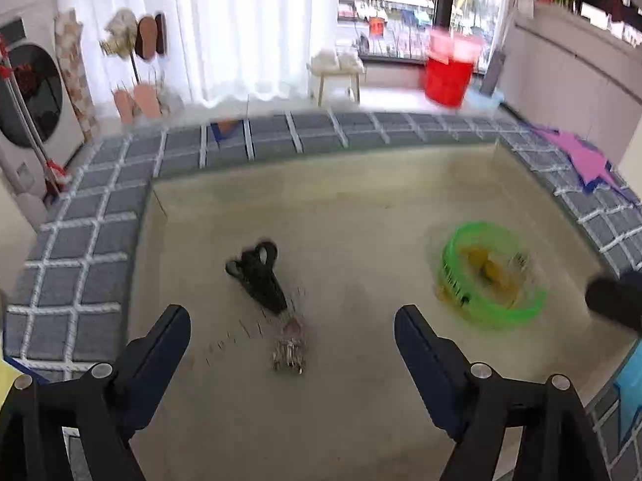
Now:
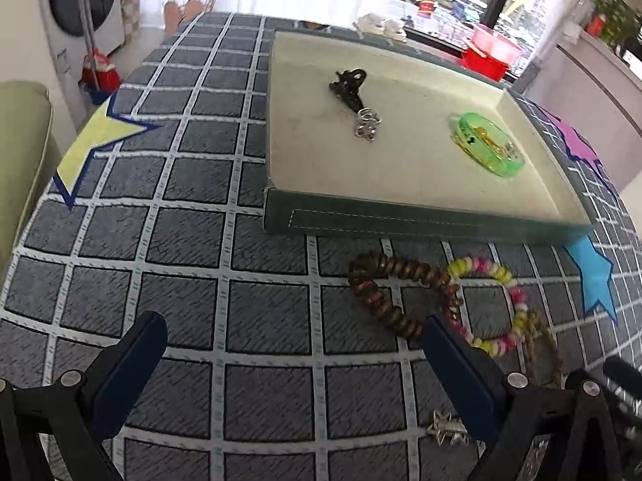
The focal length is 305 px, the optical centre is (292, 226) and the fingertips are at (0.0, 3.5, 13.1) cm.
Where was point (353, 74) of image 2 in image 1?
[257, 253]
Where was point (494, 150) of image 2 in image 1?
[502, 296]
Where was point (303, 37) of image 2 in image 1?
[193, 178]
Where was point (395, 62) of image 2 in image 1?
[333, 172]
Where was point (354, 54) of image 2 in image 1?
[271, 182]
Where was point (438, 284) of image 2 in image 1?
out of view
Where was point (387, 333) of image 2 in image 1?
out of view
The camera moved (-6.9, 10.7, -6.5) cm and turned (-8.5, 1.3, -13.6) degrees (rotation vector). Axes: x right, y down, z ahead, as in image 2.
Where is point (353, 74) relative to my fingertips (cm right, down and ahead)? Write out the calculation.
In image 1: (257, 253)
Lens distortion: too large to triangulate
Depth by eye ≈ 21.9 cm
Right of the camera ≈ 4.9 cm
Down from the camera ≈ -12.2 cm
From the fingertips = (right, down, depth) - fingertips = (4.9, -12.2, 21.9) - (0.0, 3.5, 13.1) = (4.9, -15.7, 8.8) cm
Between the fingers? no
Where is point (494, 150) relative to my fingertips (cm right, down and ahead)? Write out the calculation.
In image 1: (502, 296)
Lens distortion: too large to triangulate
Depth by eye ≈ 21.9 cm
Right of the camera ≈ 17.7 cm
Down from the camera ≈ -6.7 cm
From the fingertips = (right, down, depth) - fingertips = (17.7, -6.7, 21.9) - (0.0, 3.5, 13.1) = (17.7, -10.2, 8.8) cm
Between the fingers? no
